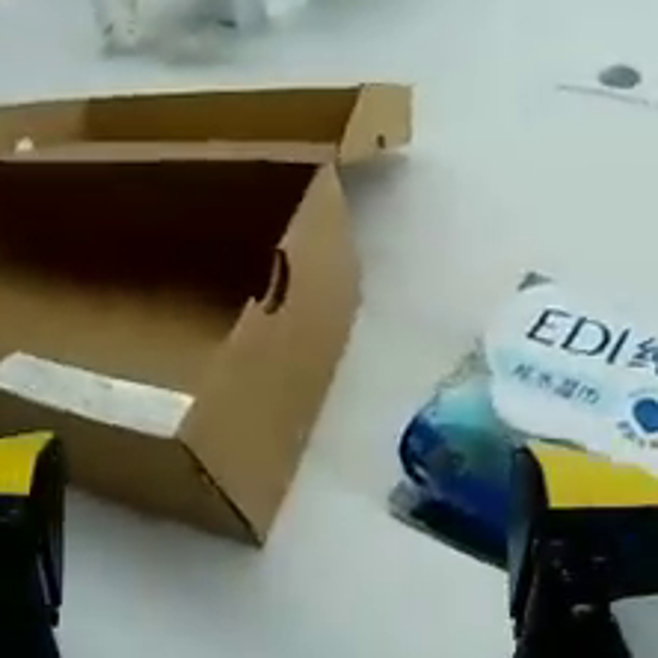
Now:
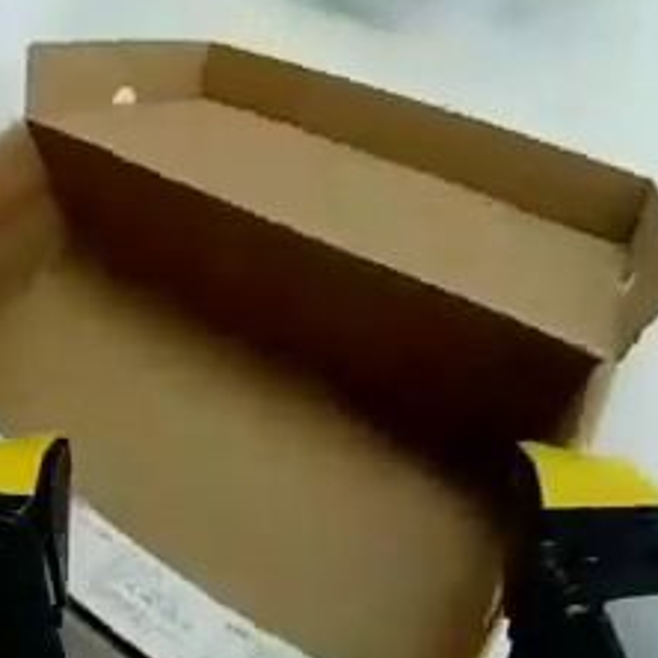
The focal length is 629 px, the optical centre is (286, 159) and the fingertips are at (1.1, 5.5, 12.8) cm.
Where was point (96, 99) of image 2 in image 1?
[4, 149]
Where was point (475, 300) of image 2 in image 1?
[239, 159]
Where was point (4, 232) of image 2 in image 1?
out of view
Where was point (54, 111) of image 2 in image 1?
out of view
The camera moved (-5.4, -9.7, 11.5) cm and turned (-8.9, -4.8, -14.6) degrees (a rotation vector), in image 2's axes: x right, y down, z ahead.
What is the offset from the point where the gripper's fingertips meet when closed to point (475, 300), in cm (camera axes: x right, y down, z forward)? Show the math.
Match in image 1: (239, 159)
Lens distortion: small
Corrected for the turn = (239, 159) rotated by (8.9, 4.8, 14.6) degrees = (305, 56)
Shift in y = 56 - 300 = -244 px
Pixels from centre = 56 - 159 = -103 px
Depth = (focal length * move down - pixels from centre * move ahead) / shift = (629 * (-9.7) - (-103) * 11.5) / (-244) = (-6101.3 - (-1184.5)) / (-244) = -4916.8 / (-244) = 20.2 cm
Right of the camera ≈ 6.4 cm
Down from the camera ≈ 4.8 cm
Offset = (right, down, depth) - fingertips = (6.4, 4.8, 20.2) - (1.1, 5.5, 12.8) = (5.3, -0.7, 7.4) cm
Between the fingers? no
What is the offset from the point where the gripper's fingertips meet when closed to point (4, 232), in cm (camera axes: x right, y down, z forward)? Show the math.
Match in image 1: out of view, so can't triangulate
Depth ≈ 30.9 cm
Right of the camera ≈ -15.0 cm
Down from the camera ≈ 3.9 cm
Offset = (right, down, depth) - fingertips = (-15.0, 3.9, 30.9) - (1.1, 5.5, 12.8) = (-16.1, -1.6, 18.1) cm
Between the fingers? no
